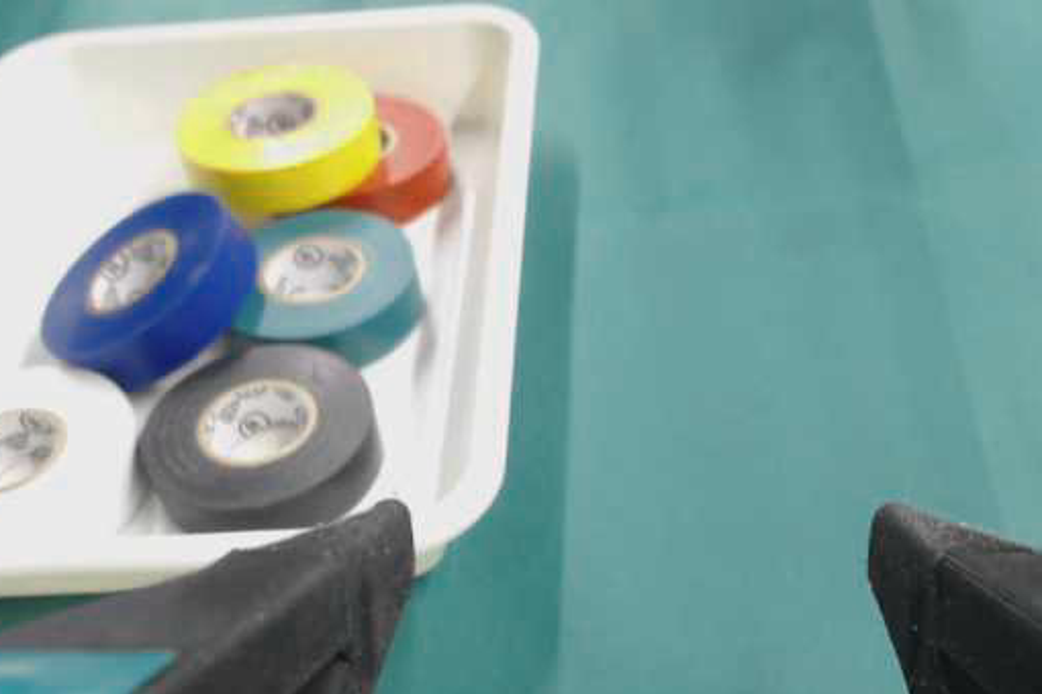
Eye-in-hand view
In reality, the yellow roll @ (280, 141) is 7 centimetres wide.
The distance from the camera to the black tape roll @ (262, 439) is 43 centimetres.
